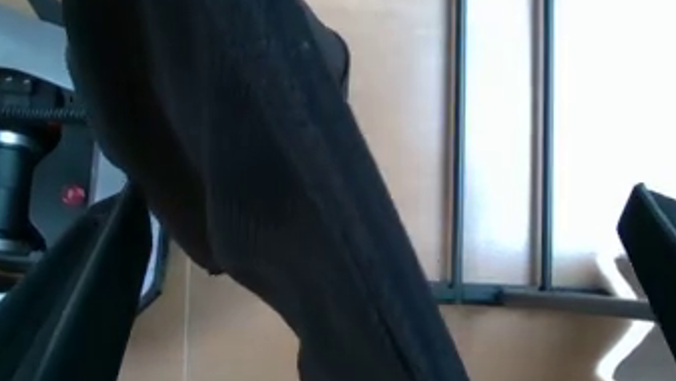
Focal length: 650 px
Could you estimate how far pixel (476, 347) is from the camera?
Pixel (476, 347) sits about 105.9 centimetres away.

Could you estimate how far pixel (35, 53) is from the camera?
Pixel (35, 53) sits about 91.4 centimetres away.

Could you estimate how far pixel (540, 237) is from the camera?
Pixel (540, 237) sits about 108.3 centimetres away.

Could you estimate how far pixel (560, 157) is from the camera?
Pixel (560, 157) sits about 109.3 centimetres away.

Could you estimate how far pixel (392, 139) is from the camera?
Pixel (392, 139) sits about 109.8 centimetres away.

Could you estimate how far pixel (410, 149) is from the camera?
Pixel (410, 149) sits about 109.6 centimetres away.

